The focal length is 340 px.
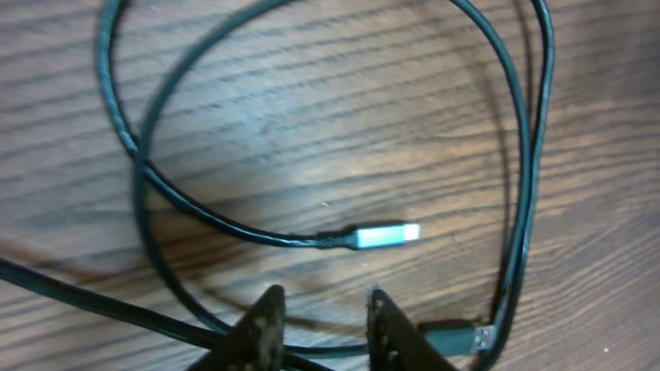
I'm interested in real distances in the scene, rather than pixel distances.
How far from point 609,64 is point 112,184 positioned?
25.4 centimetres

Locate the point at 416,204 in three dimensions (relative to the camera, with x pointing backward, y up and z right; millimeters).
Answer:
(-149, -8, 38)

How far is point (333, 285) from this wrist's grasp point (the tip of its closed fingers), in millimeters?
43

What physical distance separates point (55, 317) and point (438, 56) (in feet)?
0.581

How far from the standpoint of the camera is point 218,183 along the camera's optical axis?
122 mm

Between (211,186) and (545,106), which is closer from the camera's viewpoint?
(211,186)

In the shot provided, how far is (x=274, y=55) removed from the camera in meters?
0.128

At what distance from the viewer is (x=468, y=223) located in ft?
0.521

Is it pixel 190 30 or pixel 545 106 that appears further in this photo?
pixel 545 106

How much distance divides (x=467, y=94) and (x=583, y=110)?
0.078 meters

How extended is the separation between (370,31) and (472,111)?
6.1 cm

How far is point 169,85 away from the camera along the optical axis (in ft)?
0.378

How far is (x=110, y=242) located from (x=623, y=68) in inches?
10.67

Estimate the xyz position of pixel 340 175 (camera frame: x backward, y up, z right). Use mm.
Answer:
(-137, 4, 4)

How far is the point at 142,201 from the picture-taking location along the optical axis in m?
0.112

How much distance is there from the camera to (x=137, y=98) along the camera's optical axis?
0.371 ft

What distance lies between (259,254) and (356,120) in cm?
6.6

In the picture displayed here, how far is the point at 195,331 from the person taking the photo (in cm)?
11.0

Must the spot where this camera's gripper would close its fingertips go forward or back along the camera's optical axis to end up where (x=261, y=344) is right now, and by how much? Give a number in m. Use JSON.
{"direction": "back", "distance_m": 0.029}

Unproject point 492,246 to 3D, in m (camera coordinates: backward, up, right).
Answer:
(-0.164, -0.030, 0.079)

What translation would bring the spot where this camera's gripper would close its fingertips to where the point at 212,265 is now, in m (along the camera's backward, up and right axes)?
(-0.027, 0.005, -0.042)

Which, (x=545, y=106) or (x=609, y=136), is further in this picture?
(x=609, y=136)

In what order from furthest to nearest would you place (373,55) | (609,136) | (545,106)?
1. (609,136)
2. (545,106)
3. (373,55)

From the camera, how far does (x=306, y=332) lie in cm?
13.4

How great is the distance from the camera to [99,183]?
0.110 m

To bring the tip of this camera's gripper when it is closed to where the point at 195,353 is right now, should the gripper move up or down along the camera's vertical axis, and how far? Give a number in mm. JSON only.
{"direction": "down", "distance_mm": 27}

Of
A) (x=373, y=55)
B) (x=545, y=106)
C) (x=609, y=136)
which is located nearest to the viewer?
(x=373, y=55)
